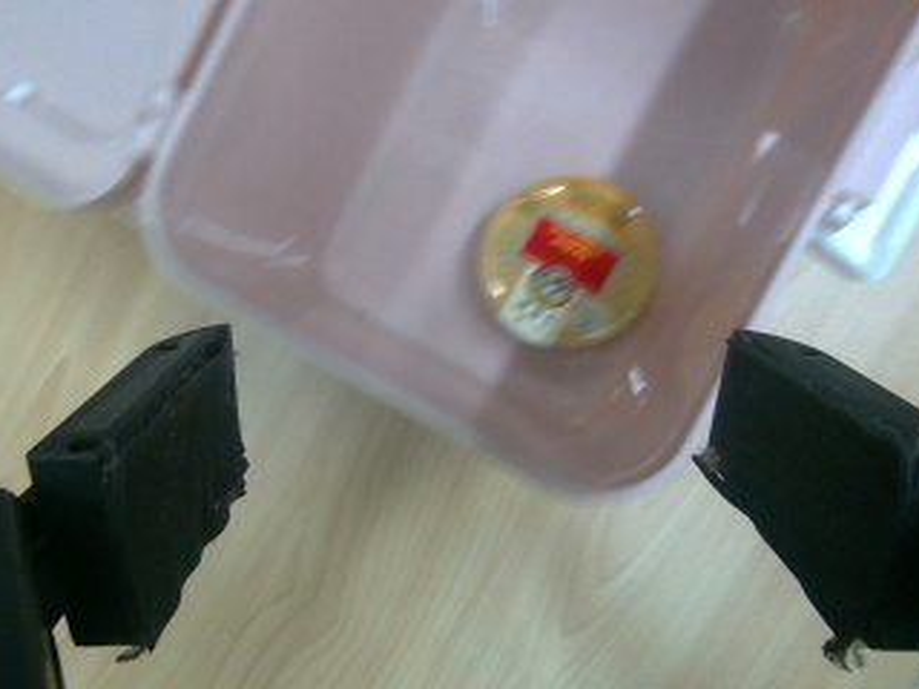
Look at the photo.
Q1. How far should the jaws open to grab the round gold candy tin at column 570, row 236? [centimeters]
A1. My estimate is 7cm.

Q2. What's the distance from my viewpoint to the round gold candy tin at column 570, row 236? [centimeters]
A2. It's roughly 27cm from the lens.

